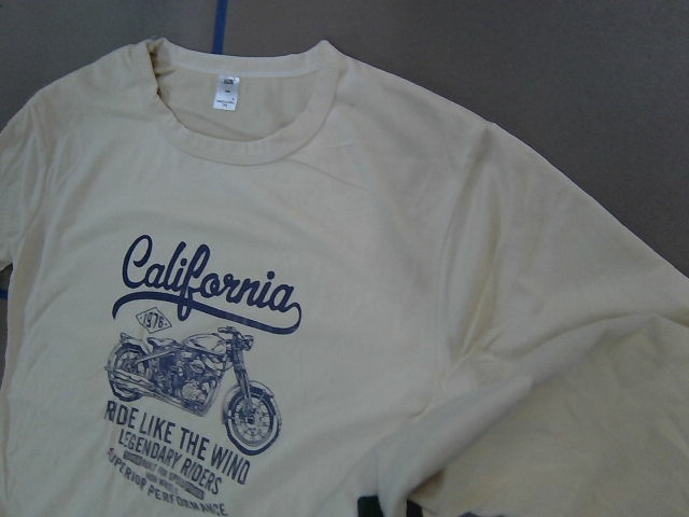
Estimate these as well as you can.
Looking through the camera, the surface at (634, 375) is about 10.8 in away.
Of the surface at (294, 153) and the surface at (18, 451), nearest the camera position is the surface at (294, 153).
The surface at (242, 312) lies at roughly 14.8 in from the camera.
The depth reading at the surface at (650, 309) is 10.9 in.
